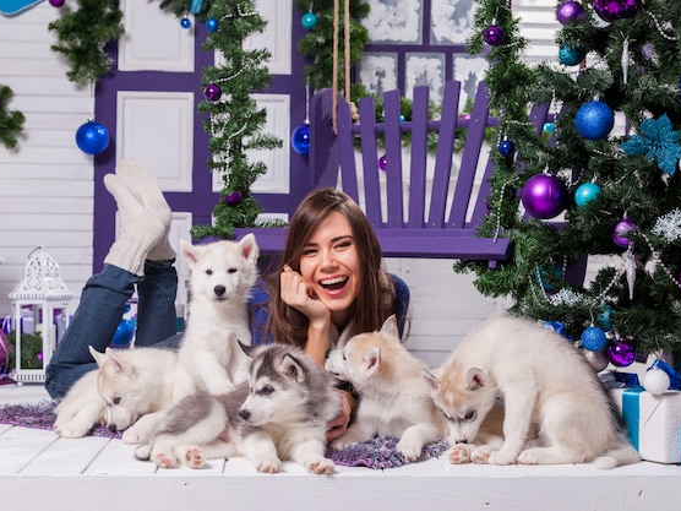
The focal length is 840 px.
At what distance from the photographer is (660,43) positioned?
257cm

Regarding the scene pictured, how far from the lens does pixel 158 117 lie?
6.28m

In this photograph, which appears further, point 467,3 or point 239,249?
point 467,3

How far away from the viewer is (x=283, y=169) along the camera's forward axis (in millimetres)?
6329

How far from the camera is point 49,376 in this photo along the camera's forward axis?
129 inches

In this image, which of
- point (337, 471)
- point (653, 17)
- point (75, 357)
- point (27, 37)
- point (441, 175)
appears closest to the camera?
point (337, 471)

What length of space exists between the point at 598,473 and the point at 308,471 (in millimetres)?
713

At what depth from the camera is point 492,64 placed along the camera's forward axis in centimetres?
377

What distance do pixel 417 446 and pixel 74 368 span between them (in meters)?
1.63

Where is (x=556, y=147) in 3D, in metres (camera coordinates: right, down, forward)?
(0.71, -0.36, 2.78)

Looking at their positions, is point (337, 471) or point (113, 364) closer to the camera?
point (337, 471)

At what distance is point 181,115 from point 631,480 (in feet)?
16.2

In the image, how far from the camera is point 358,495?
78.2 inches

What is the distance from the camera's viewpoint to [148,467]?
2067 mm

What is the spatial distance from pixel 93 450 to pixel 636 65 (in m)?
1.99

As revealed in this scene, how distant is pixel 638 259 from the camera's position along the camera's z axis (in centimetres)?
263

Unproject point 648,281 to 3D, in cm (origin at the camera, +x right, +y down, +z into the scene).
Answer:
(95, 8, 260)

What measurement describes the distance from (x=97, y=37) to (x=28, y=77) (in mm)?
647

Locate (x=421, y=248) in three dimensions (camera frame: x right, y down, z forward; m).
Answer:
(0.39, -0.04, 3.99)

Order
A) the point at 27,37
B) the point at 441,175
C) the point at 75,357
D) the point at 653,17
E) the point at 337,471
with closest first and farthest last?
1. the point at 337,471
2. the point at 653,17
3. the point at 75,357
4. the point at 441,175
5. the point at 27,37

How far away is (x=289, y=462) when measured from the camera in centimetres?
216

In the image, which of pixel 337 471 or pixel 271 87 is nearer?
pixel 337 471

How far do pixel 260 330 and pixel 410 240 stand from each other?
1.36m
